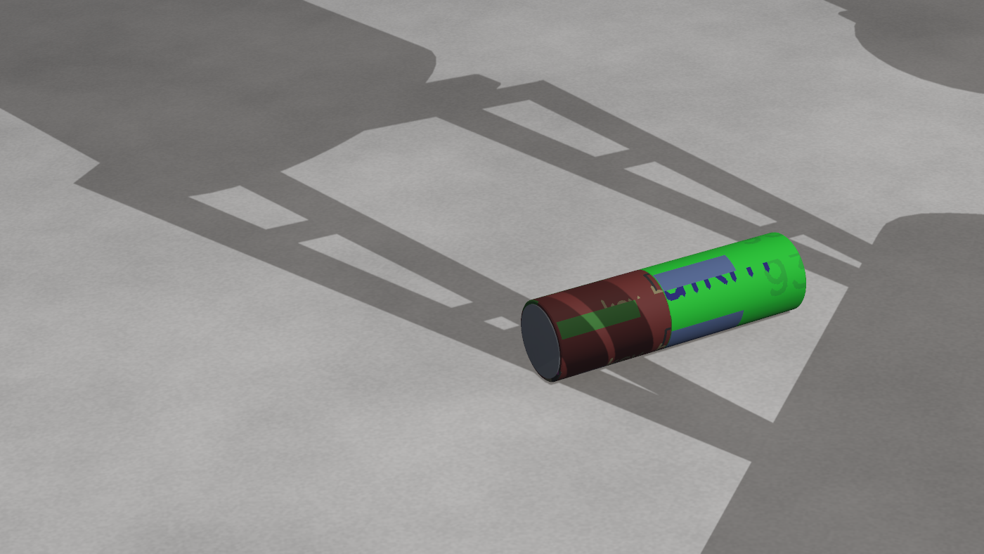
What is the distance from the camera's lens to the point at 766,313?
320 millimetres

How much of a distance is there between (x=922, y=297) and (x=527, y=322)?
0.247 ft

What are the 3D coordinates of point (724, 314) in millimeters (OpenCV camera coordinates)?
(40, 6, 314)

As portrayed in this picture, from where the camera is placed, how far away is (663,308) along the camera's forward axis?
30.8cm

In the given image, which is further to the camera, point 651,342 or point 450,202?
point 450,202

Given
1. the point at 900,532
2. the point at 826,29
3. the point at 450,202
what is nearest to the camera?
the point at 900,532

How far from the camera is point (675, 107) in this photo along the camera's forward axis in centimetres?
42.0

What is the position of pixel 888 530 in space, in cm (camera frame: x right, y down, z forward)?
(5.8, 3.7, 26.6)

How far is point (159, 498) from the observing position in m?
0.28

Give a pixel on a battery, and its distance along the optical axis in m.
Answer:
[661, 306], 0.308 m

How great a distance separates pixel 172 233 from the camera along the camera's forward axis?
0.37 m

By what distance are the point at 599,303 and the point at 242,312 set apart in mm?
71

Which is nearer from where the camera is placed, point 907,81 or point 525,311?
point 525,311

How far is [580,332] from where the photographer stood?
302 millimetres

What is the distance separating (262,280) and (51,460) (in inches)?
2.68

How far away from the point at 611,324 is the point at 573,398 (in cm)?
1.4

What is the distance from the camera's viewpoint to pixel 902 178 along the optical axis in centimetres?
37.9

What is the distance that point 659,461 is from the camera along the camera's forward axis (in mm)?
285
